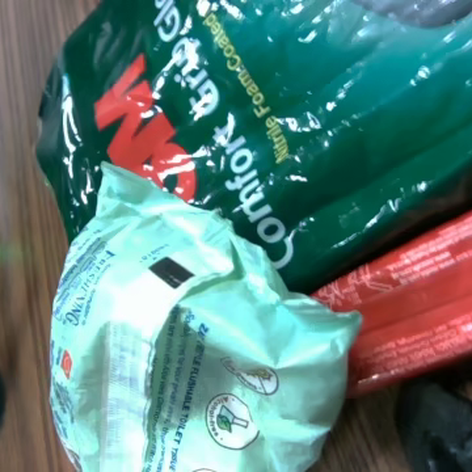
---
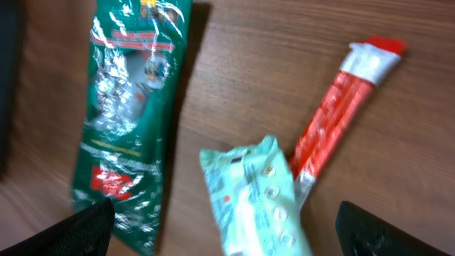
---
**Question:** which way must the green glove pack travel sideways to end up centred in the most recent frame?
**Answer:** right

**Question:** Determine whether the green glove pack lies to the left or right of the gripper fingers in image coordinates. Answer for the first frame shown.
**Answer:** right

